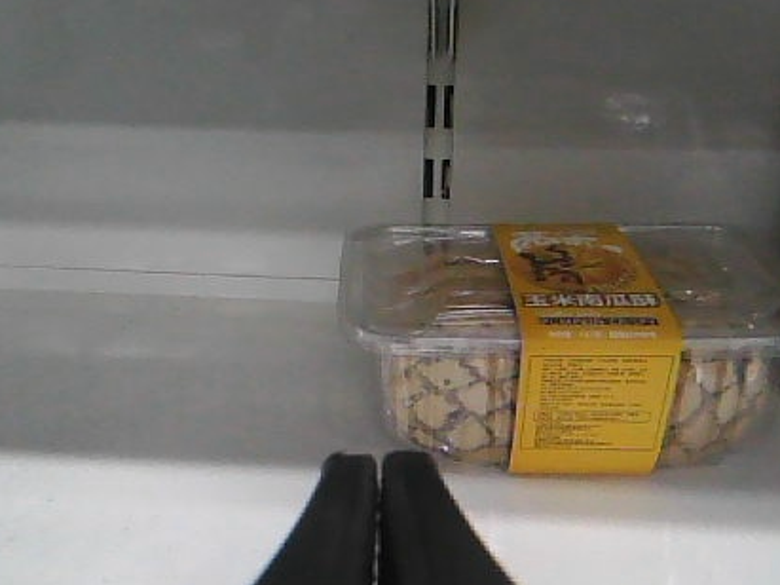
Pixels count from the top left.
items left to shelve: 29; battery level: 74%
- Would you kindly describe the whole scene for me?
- A clear plastic container of food with a printed paper band around it sits on a pale shelf, towards the right. Behind it is a plain back panel with a vertical slotted metal strip. Two gripper fingers reach in from the bottom of the view, and the left side of the shelf is empty.
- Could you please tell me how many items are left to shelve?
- There are 29 items left to shelve.
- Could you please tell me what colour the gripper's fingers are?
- The gripper's fingers are black.
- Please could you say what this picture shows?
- The picture shows a clear plastic package of food on a shelf, with the tips of a gripper in front of it.
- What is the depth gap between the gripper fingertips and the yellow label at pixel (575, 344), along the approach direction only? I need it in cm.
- 28.6 centimetres
